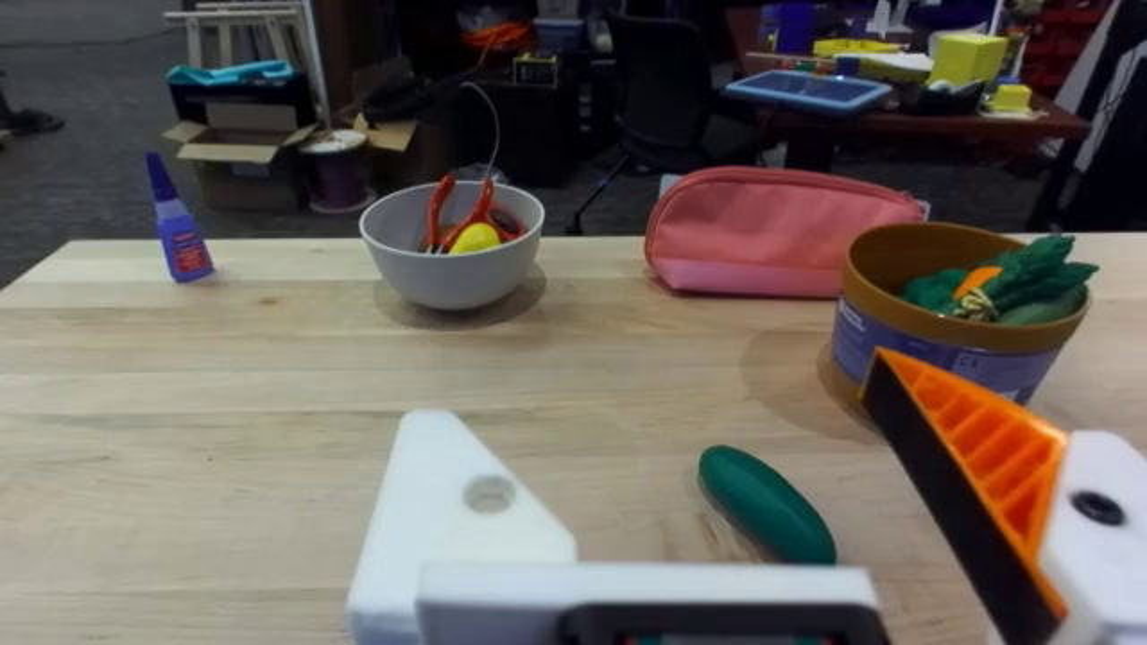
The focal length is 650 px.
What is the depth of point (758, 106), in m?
1.468
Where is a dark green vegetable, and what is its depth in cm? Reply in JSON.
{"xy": [758, 500], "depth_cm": 33.3}
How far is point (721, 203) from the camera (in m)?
0.562
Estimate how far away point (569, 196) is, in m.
3.105
